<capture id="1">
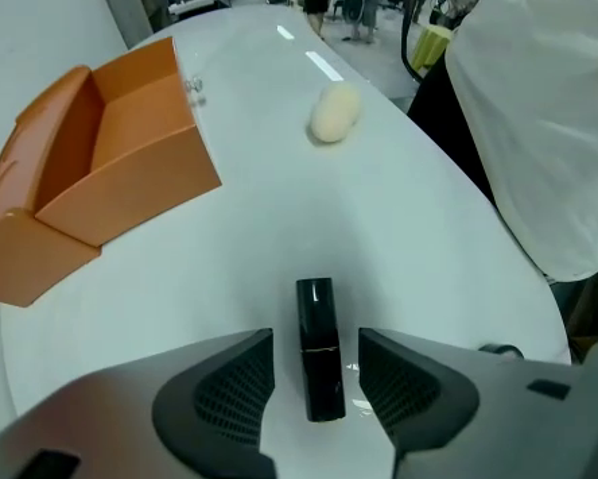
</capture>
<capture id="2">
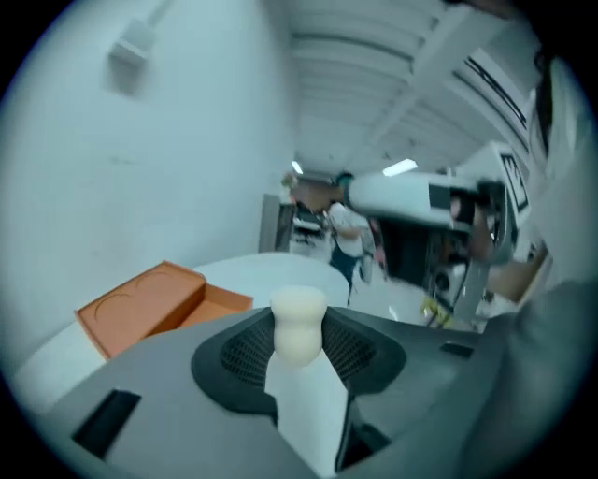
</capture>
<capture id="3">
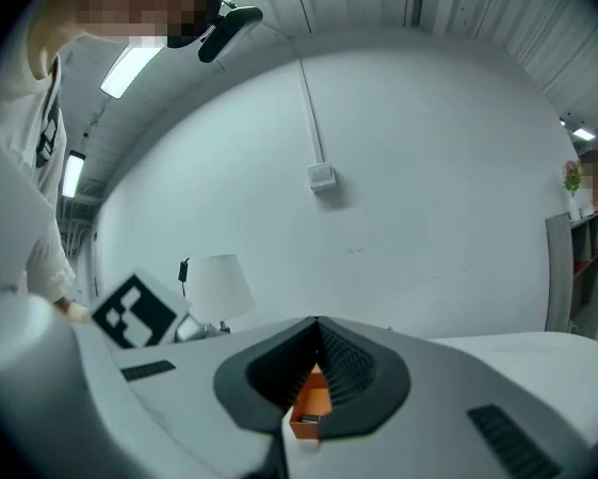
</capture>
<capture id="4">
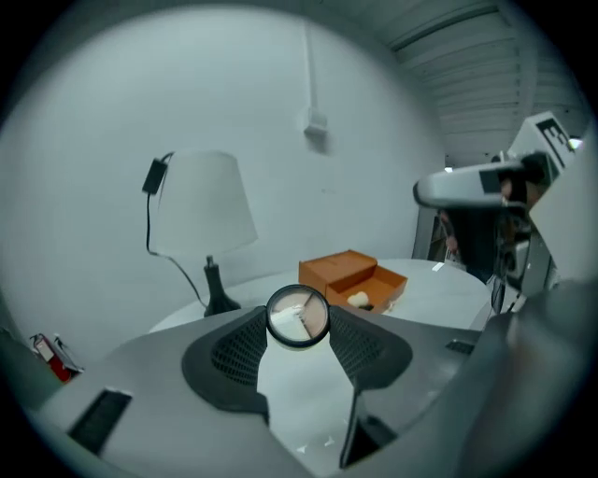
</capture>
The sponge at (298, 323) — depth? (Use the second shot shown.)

Maybe 8.5 centimeters.

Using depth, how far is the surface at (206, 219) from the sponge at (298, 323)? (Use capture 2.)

About 57.4 centimeters apart.

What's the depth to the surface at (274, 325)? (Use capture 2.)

I'd say 9.2 centimeters.

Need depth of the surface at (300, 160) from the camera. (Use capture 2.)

It's roughly 397.8 centimeters from the lens.

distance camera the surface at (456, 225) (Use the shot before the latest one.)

39.0 centimeters.

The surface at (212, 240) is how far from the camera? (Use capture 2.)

I'd say 56.9 centimeters.

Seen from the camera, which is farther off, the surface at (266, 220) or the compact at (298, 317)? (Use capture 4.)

That would be the surface at (266, 220).

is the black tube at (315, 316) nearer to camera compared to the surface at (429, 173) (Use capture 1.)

yes

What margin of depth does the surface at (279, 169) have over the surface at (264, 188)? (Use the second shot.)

Around 30.5 centimeters deeper.

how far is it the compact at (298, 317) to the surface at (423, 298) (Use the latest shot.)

I get 47.0 centimeters.

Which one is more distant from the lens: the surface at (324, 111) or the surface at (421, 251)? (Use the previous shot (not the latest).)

Probably the surface at (324, 111).

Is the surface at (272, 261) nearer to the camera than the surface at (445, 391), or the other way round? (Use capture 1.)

The surface at (445, 391) is in front.

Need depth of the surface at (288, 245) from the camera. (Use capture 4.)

52.9 centimeters, roughly.

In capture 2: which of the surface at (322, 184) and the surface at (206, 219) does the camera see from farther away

My answer is the surface at (322, 184).

